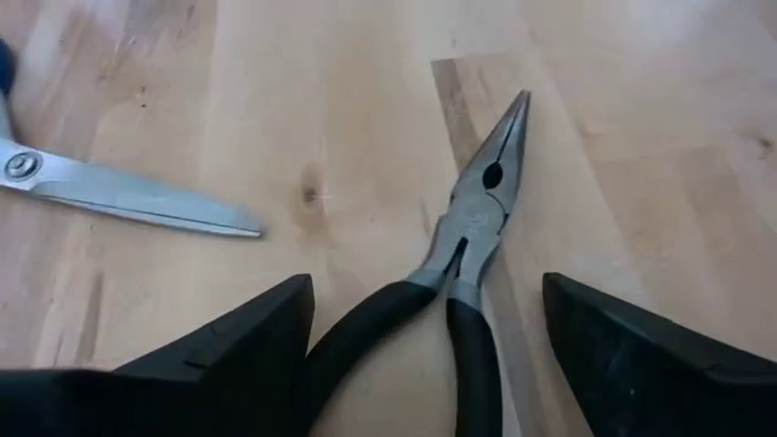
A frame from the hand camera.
Input: Is the target, the dark-handled pliers @ (468, 232), left or right of where the fingers are?
Output: Right.
Input: How far back from the lens is the dark-handled pliers @ (468, 232) (centimetres)?
Output: 12 cm.
